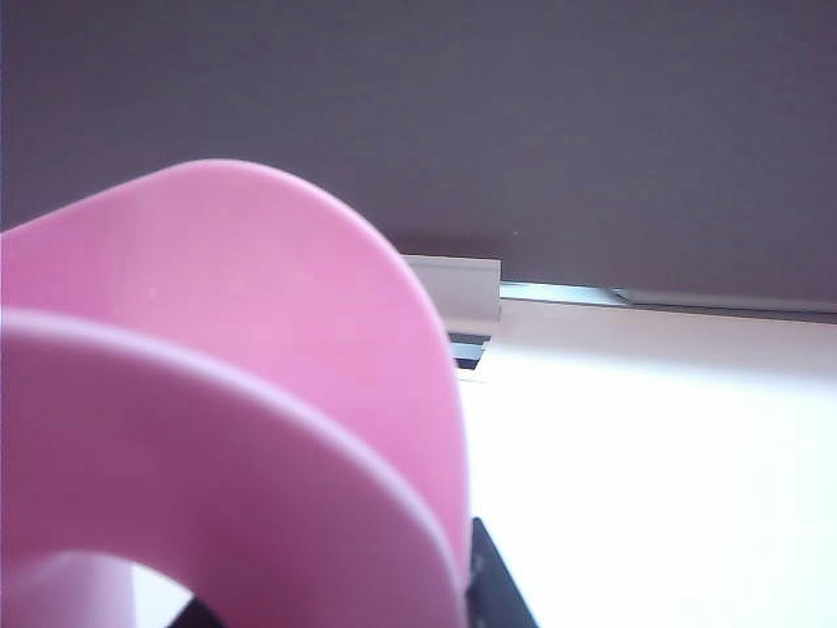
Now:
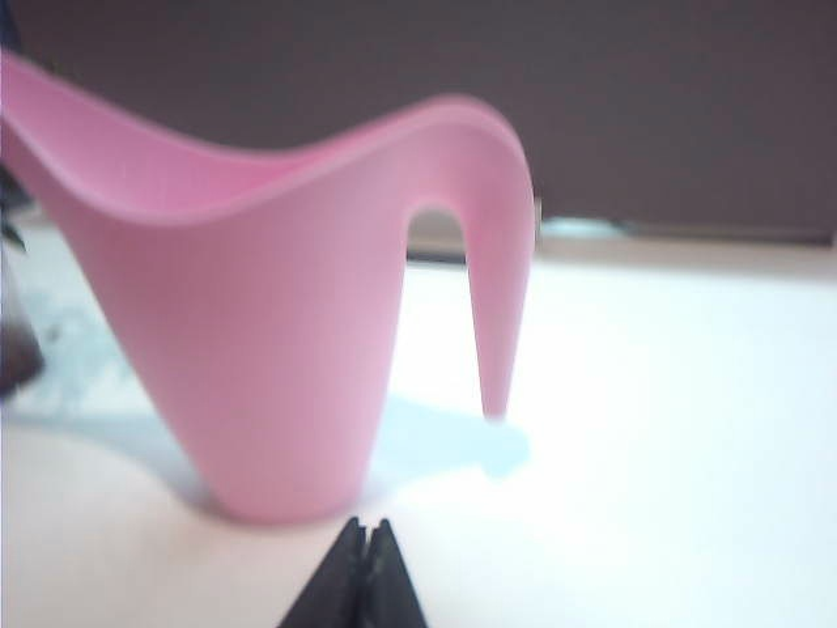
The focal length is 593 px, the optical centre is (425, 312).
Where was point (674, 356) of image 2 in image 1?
[706, 558]
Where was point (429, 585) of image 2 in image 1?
out of view
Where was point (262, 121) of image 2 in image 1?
[139, 156]
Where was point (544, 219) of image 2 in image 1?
[504, 282]
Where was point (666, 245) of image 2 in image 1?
[669, 324]
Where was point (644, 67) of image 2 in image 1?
[635, 86]
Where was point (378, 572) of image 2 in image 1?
on the gripper
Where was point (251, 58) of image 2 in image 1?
[119, 75]
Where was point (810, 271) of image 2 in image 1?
out of view
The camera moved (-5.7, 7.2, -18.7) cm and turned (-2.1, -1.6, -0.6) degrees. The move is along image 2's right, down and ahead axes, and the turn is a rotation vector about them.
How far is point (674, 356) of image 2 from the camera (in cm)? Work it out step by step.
Same point in image 1: (706, 558)
Lens distortion: small
With the camera's turn undone = (706, 558) rotated by (2.1, 1.6, 0.6) degrees = (720, 539)
Disparity in y = 539 - 356 = 183 px
Pixels from centre = 539 - 312 = 227 px
Depth = (focal length * move down - pixels from centre * move ahead) / disparity = (593 * 7.2 - 227 * (-18.7)) / 183 = (4269.6 - (-4244.9)) / 183 = 8514.5 / 183 = 46.5 cm
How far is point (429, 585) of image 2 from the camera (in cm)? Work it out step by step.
Same point in image 1: out of view, so can't triangulate
Depth by eye: about 28.5 cm
